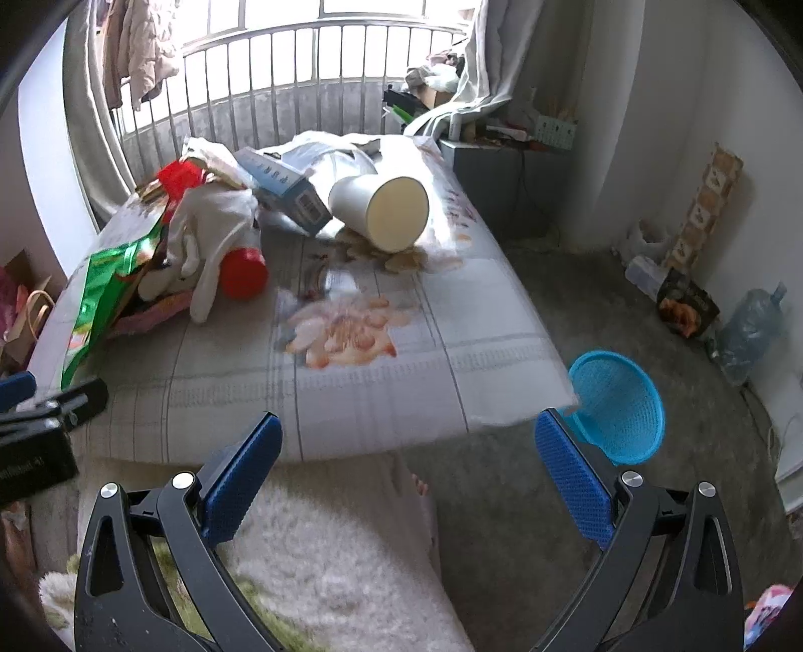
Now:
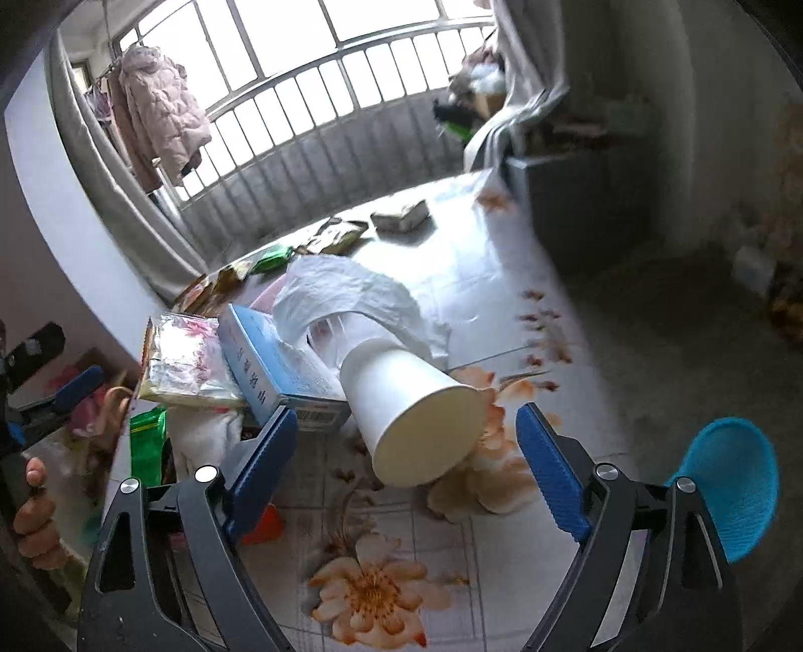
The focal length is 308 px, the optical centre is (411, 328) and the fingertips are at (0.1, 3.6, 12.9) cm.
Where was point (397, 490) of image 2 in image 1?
[362, 262]
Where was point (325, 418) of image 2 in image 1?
[315, 214]
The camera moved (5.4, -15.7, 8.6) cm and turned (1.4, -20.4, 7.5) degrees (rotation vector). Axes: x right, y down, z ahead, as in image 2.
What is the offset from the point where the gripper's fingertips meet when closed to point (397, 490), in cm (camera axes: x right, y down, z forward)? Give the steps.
In image 1: (362, 262)
Lens distortion: too large to triangulate
Estimated depth ≈ 17.7 cm
Right of the camera ≈ -0.9 cm
Down from the camera ≈ 10.4 cm
From the fingertips = (right, down, depth) − fingertips = (-0.9, 10.4, 17.7) − (0.1, 3.6, 12.9) = (-1.0, 6.8, 4.8) cm
Between the fingers? no
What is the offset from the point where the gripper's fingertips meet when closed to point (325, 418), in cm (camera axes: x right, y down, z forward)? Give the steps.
In image 1: (315, 214)
Lens distortion: too large to triangulate
Estimated depth ≈ 20.3 cm
Right of the camera ≈ -6.0 cm
Down from the camera ≈ 6.3 cm
From the fingertips = (right, down, depth) − fingertips = (-6.0, 6.3, 20.3) − (0.1, 3.6, 12.9) = (-6.1, 2.7, 7.4) cm
Between the fingers? no
